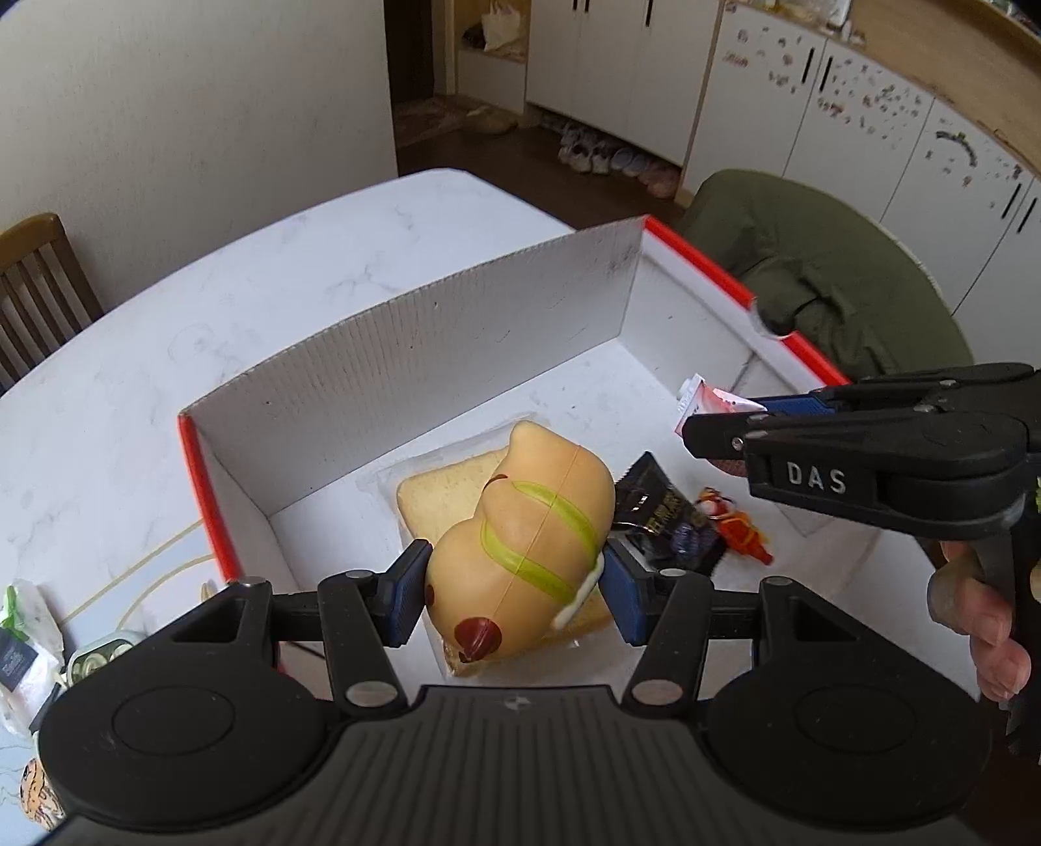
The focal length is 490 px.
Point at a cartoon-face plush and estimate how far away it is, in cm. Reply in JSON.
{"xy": [507, 576], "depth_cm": 12.1}
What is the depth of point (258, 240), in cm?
41.8
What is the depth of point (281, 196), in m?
1.00
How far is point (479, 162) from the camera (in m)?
2.04
